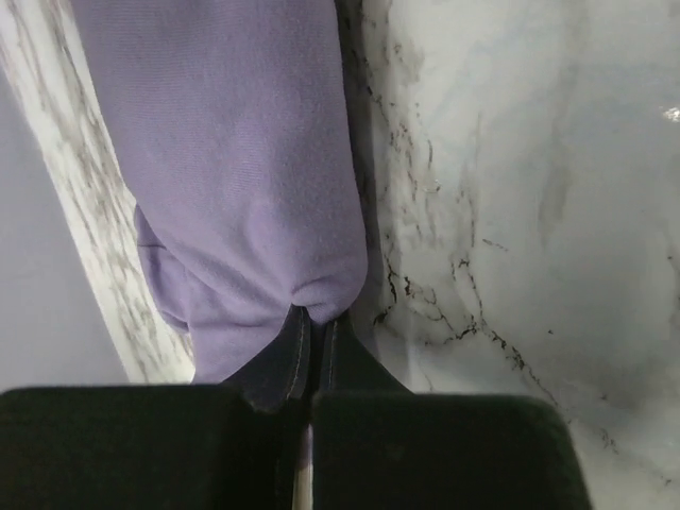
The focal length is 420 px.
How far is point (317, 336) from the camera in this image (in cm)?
11.5

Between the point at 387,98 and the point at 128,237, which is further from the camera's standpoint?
the point at 128,237

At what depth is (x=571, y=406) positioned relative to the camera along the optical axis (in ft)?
0.363

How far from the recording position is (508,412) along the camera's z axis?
0.032 metres

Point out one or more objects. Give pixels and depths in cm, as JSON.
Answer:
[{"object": "t-shirt", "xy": [234, 159], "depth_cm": 12.8}]

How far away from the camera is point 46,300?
50.1cm

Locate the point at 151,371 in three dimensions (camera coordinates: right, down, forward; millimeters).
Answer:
(-204, 119, 442)

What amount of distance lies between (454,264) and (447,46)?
0.057 metres

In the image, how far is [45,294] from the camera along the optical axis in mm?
499

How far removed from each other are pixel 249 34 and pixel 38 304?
52.8 centimetres

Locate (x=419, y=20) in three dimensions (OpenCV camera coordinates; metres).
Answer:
(0.019, -0.059, 0.102)

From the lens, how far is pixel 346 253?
0.129 meters

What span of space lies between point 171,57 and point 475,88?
0.091m

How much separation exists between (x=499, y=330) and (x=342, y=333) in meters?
0.045

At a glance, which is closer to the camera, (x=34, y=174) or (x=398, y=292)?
(x=398, y=292)

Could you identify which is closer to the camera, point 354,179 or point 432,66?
point 432,66

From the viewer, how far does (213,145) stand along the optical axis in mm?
132

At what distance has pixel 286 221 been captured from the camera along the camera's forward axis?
0.122 m
